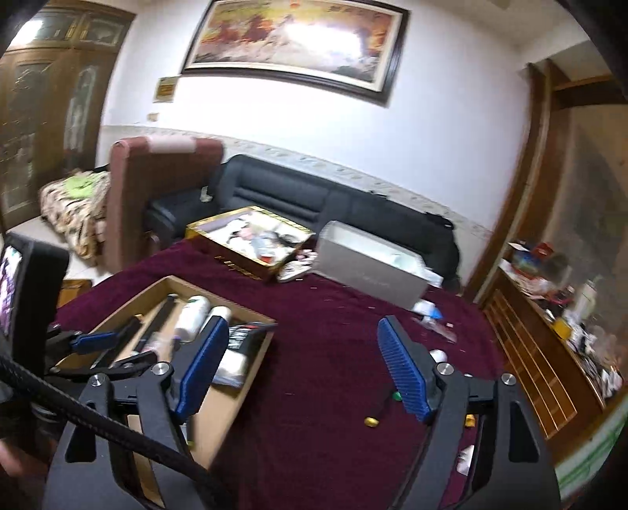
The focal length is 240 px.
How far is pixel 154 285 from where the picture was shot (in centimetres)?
33.4

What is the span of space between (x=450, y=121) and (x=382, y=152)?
610mm

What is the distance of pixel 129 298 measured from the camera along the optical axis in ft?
1.056

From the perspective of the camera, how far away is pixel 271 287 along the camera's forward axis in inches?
19.48

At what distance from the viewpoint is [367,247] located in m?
0.700

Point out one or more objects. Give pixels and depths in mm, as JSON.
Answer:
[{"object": "tray", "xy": [159, 286], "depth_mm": 345}]

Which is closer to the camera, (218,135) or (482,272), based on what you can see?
(482,272)

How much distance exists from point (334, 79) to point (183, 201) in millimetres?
1353

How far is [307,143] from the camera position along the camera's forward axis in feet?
5.346

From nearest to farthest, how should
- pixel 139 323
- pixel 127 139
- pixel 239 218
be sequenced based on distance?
pixel 139 323 < pixel 239 218 < pixel 127 139

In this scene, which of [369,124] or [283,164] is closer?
[369,124]

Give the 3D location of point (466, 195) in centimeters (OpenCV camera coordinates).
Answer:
(124.4, -46.7, 147.3)

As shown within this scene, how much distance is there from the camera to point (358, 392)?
1.025 ft

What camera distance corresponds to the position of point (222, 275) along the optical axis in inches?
18.56

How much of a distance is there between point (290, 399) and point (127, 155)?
127.9cm

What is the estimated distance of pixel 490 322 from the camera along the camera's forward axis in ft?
3.394

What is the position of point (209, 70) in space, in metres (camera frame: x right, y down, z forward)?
(-0.800, -1.628, 1.511)

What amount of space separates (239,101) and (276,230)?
1.541m
